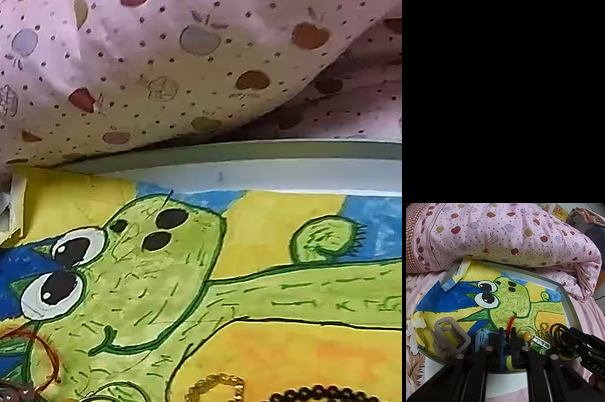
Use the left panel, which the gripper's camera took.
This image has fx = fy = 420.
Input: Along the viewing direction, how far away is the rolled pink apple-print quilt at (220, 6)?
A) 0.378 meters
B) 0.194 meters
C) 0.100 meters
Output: B)
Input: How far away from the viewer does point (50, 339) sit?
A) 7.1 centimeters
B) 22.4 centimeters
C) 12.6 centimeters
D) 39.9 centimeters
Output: B)
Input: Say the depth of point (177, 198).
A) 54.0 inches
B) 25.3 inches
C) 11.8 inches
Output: C)
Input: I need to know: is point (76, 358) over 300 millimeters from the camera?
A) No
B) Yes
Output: A)
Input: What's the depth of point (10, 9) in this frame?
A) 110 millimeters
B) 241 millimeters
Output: B)
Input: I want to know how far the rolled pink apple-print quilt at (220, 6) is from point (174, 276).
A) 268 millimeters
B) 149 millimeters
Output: B)
